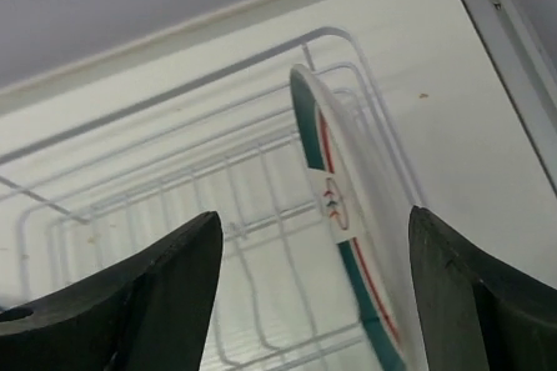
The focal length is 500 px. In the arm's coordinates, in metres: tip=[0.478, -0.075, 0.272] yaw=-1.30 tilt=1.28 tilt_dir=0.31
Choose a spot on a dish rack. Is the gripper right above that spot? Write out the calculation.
Dish rack: pixel (43, 215)
Spot straight below the gripper: (380, 308)
Gap right in the picture: about -0.294 m
Gap up in the picture: about 0.086 m
Picture right, in the arm's axes = (cos(yaw), sin(yaw)) = (cos(-1.30), sin(-1.30)) = (0.267, -0.964)
Picture up, in the arm's axes = (-sin(yaw), cos(yaw)) = (0.964, 0.267)
Move = gap right * picture right + gap up * picture up = -0.294 * (0.267, -0.964) + 0.086 * (0.964, 0.267) = (0.004, 0.306) m
Target = tip + move = (0.478, -0.075) + (0.004, 0.306) = (0.482, 0.231) m
Length of the move = sqrt(0.004^2 + 0.306^2) = 0.306 m
Lined up (within 0.02 m)? 0.306 >= 0.02, so no
